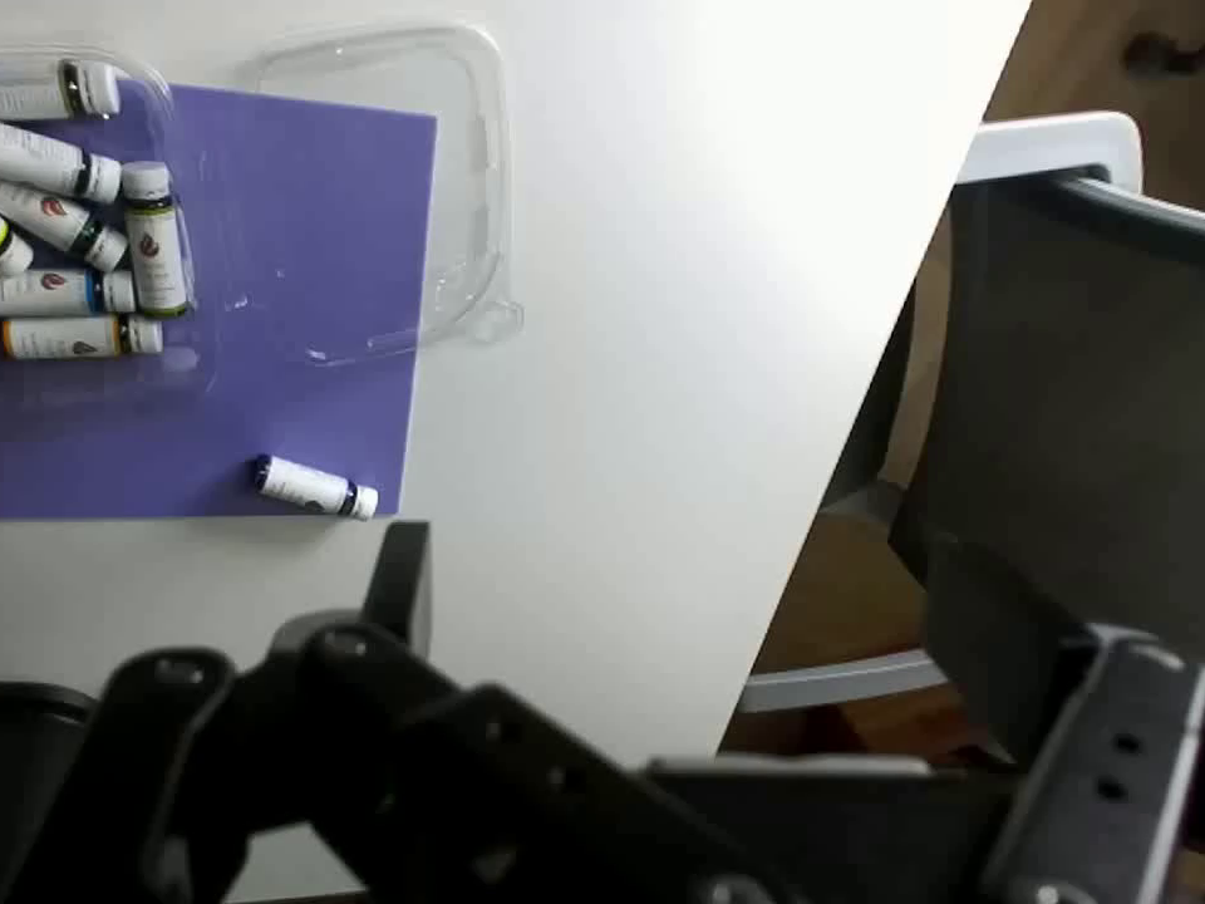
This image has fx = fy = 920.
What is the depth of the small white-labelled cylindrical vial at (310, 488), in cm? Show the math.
Actual size ≈ 7.8 cm
Edges: (254, 471), (375, 508)
Size in pixels = √((375 - 254)² + (508 - 471)²) = 127 px
Depth = focal length · actual size / size in pixels = 920 · 7.8 / 127 = 56.5 cm
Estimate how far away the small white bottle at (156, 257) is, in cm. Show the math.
Actual size ≈ 7.8 cm
Edges: (144, 160), (164, 316)
Size in pixels = √((164 - 144)² + (316 - 160)²) = 157 px
Depth = focal length · actual size / size in pixels = 920 · 7.8 / 157 = 45.7 cm
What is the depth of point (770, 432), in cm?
66.8
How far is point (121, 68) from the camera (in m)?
0.445
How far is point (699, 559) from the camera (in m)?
0.718
